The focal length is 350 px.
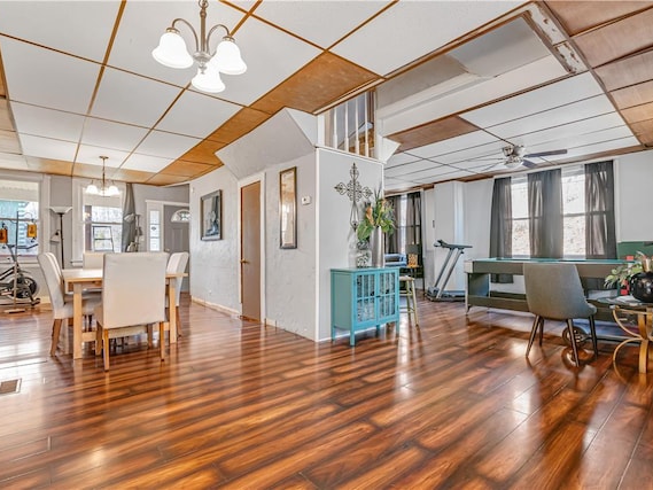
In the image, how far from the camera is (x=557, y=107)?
3760 millimetres

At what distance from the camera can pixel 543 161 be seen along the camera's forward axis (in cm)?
590

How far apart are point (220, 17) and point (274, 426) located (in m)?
2.66

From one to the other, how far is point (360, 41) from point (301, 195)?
7.13ft

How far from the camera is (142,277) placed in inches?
137

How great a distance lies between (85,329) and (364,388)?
4.06 metres

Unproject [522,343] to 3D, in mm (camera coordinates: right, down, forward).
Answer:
(2259, 1136, 3946)

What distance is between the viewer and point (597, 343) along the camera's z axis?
12.5 ft

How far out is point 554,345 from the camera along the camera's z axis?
382 centimetres

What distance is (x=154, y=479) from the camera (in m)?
1.70

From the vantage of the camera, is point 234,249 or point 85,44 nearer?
point 85,44

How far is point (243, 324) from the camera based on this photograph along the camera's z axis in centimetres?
523

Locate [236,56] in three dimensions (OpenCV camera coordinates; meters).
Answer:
(-0.53, -1.13, 2.12)

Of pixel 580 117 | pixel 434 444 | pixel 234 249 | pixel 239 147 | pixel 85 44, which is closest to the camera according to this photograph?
pixel 434 444

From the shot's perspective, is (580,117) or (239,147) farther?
(239,147)

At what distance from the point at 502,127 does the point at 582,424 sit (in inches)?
139

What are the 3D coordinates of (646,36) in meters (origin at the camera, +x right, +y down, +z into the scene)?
(2.27, -1.48, 2.40)

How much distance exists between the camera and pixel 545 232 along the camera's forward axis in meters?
6.35

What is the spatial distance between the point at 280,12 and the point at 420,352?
10.6ft

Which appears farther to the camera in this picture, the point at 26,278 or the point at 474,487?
the point at 26,278

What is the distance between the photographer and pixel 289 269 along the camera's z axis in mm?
4690

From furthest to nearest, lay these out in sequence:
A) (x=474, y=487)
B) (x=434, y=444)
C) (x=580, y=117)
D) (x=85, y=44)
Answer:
1. (x=580, y=117)
2. (x=85, y=44)
3. (x=434, y=444)
4. (x=474, y=487)

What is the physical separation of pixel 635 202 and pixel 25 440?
761cm
